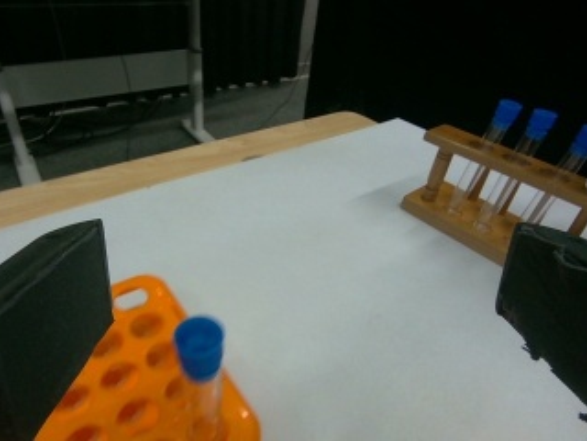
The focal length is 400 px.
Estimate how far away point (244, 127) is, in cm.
197.6
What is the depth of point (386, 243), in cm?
36.0
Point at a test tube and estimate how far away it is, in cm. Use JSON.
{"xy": [507, 111], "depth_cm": 31.0}
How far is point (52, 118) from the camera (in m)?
1.881
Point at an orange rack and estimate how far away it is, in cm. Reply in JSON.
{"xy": [123, 401], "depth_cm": 17.8}
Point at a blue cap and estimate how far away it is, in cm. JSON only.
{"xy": [199, 329], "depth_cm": 13.1}
